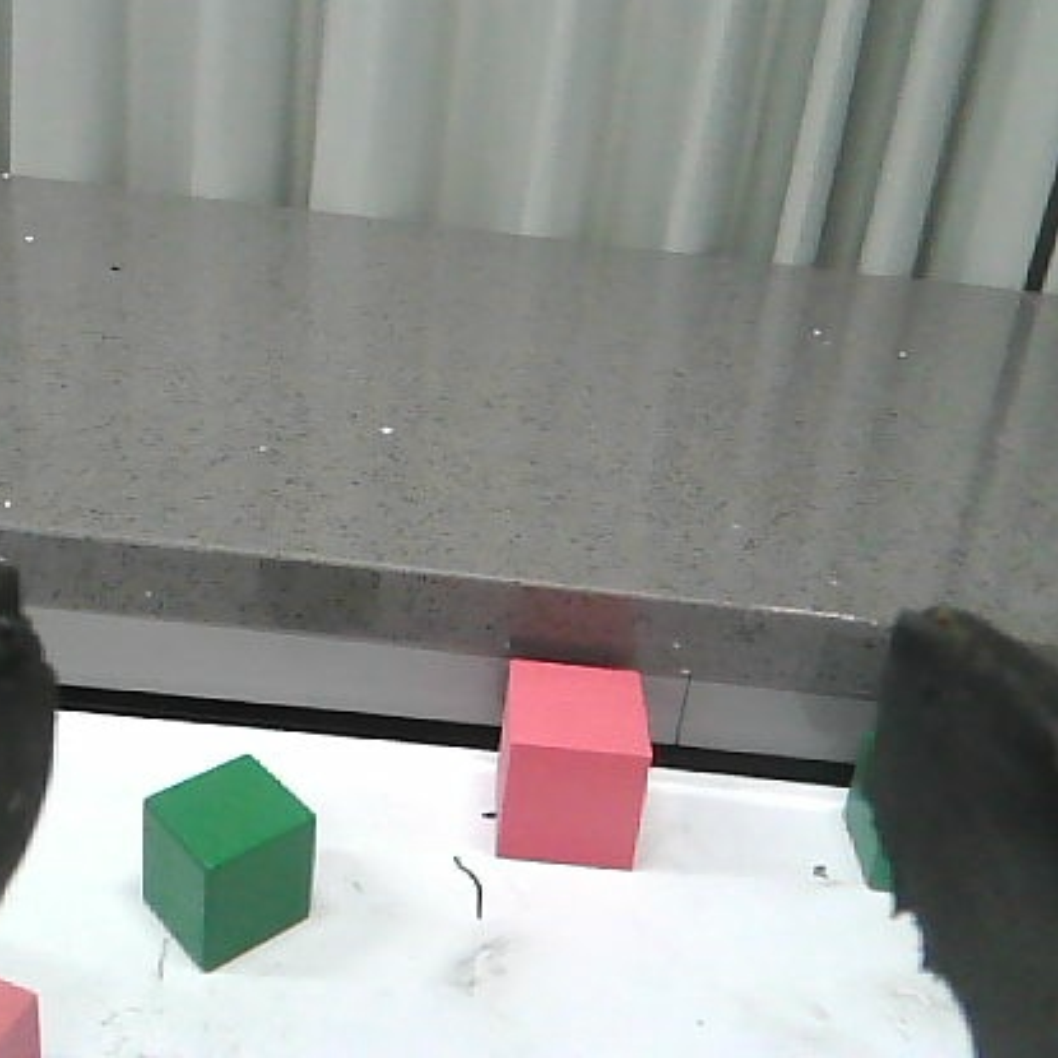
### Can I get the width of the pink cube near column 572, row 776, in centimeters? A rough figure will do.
I'd say 6 centimeters.

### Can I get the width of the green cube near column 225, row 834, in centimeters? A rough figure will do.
I'd say 7 centimeters.

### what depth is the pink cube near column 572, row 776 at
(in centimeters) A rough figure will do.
It's 52 centimeters away.

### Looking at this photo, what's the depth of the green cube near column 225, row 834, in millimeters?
It's about 463 millimeters away.

